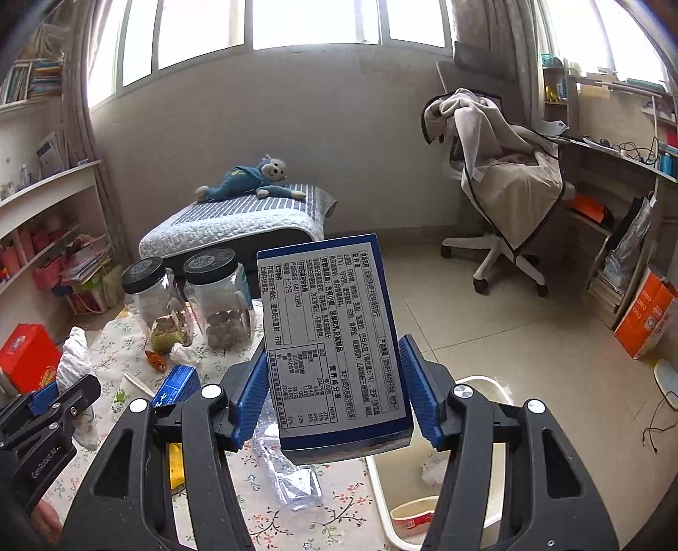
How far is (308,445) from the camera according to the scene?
0.088 metres

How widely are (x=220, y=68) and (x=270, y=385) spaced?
4.421ft

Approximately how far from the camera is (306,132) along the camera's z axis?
1061 mm

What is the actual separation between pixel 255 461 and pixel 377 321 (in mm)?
285

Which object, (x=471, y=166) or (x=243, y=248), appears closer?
(x=243, y=248)

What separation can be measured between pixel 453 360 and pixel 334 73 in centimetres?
125.3

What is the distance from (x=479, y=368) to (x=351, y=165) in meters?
1.014

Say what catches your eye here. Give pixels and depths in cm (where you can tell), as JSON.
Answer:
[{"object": "crinkled clear bottle", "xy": [288, 471]}, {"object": "flat rectangular blue carton", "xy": [333, 335], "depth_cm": 10.5}]

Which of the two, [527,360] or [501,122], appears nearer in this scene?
[527,360]

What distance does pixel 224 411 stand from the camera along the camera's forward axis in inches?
2.73

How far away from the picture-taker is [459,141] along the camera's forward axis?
95.6cm

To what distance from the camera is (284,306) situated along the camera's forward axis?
0.355 ft

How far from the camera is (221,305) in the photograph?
1.263 feet

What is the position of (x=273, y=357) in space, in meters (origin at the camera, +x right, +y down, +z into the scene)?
(-0.027, 0.033, 0.101)

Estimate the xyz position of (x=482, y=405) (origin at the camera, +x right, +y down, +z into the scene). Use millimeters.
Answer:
(44, 40, 65)

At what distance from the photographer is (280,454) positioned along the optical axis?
0.266 m

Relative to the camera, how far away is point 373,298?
0.111 meters

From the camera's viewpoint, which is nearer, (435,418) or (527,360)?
(435,418)
